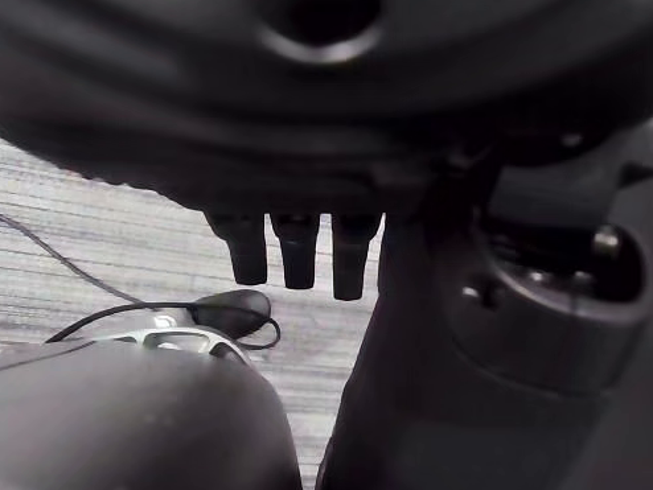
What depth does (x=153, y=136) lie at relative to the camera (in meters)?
0.058

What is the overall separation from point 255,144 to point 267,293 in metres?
0.603

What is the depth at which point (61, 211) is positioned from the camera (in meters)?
0.619

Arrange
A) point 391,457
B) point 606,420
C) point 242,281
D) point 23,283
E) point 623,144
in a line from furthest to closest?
point 23,283 → point 606,420 → point 242,281 → point 391,457 → point 623,144

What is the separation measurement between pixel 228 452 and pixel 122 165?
2.19 inches

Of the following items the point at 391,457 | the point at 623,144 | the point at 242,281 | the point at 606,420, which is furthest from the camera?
the point at 606,420

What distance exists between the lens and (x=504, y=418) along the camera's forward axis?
5.6cm

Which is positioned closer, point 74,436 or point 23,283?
point 74,436

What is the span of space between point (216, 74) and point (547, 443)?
6.9 centimetres

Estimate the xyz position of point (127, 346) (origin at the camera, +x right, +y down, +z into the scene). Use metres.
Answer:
(-0.056, 0.029, 0.113)

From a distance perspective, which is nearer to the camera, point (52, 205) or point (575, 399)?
point (575, 399)

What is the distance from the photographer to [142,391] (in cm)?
8.5

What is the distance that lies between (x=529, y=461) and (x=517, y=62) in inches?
2.25

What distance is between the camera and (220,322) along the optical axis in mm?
604

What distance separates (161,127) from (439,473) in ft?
0.227

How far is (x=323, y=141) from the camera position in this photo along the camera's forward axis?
0.054 meters

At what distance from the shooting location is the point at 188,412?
81 mm

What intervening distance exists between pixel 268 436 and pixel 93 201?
2.127ft

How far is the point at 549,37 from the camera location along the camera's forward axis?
0.135ft

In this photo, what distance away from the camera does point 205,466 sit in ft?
0.229

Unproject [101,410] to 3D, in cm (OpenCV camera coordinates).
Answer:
(-4.2, 3.1, 7.5)

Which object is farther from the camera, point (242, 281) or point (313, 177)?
point (242, 281)

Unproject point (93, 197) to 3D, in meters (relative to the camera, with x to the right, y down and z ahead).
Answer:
(-0.351, -0.070, 0.630)
